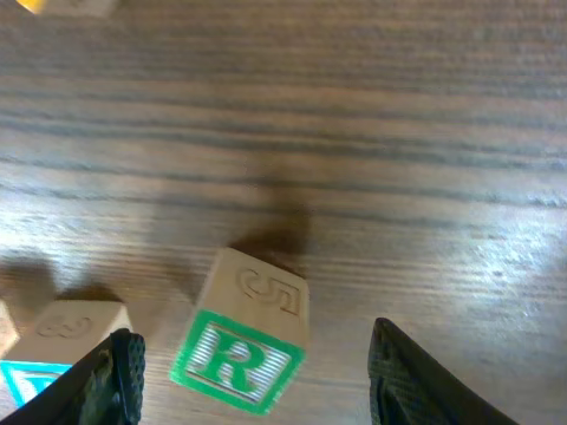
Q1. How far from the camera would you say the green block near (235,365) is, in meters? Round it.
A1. 0.10 meters

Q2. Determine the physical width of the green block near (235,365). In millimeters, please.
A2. 30 millimeters

